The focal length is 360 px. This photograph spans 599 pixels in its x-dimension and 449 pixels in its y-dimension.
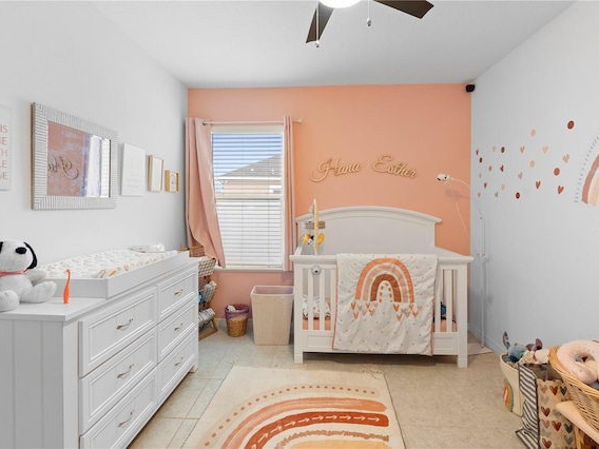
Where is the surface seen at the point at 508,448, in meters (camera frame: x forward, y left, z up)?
(1.74, -1.02, -1.09)

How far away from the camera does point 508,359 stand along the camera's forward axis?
2.14 m

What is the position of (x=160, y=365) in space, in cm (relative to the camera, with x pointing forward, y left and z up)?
(197, 77, -78)

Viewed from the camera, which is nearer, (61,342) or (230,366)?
(61,342)

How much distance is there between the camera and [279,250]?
3561mm

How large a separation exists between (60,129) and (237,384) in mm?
1819

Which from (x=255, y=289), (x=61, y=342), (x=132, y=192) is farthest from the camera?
(x=255, y=289)

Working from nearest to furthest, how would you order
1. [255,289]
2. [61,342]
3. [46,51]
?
[61,342], [46,51], [255,289]

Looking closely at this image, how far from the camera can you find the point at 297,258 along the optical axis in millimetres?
2611

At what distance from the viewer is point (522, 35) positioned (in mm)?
2420

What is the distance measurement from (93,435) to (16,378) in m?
0.37

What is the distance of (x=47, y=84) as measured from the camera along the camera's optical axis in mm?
1744

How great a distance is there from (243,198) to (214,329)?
1284mm

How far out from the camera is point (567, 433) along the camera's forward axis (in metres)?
1.56

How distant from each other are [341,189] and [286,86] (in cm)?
112

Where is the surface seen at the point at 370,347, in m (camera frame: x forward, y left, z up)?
(2.60, -0.52, -0.89)

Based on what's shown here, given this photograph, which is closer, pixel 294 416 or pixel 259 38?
pixel 294 416

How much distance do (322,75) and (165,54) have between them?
4.27ft

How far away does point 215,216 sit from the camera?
3.44m

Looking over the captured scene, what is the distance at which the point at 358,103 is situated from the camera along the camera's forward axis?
3.45 metres

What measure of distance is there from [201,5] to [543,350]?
107 inches

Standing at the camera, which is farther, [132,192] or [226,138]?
[226,138]

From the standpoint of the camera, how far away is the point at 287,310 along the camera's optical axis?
3053mm
